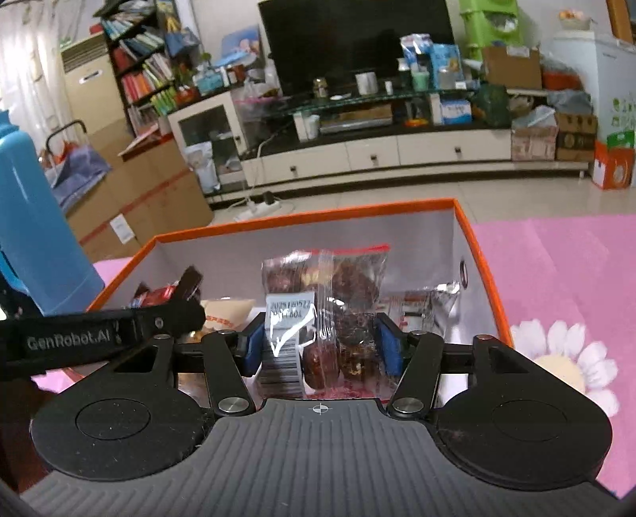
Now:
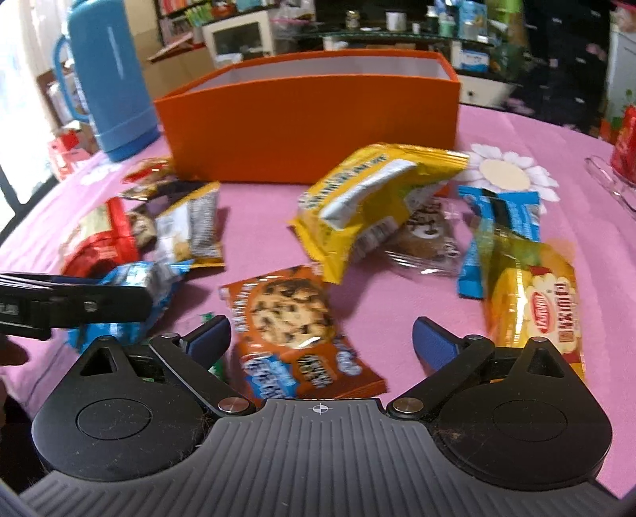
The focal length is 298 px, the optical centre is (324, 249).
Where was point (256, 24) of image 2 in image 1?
[222, 107]
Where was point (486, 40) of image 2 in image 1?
[464, 85]
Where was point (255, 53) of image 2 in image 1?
[225, 140]
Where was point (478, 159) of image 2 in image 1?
hidden
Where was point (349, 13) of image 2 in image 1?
[316, 81]
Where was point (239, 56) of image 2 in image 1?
[209, 144]
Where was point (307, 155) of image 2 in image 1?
hidden
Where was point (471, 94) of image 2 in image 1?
[458, 150]
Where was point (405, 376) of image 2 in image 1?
out of view
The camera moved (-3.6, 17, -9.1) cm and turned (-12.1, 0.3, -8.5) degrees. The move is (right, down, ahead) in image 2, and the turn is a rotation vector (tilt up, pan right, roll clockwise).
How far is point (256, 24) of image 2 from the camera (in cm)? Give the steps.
Same point in image 1: (222, 107)
Lens distortion: too large to triangulate
Depth by eye ≈ 133.1 cm
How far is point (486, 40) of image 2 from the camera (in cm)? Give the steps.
Same point in image 1: (464, 85)
Lens distortion: too large to triangulate
Depth by eye ≈ 102.2 cm
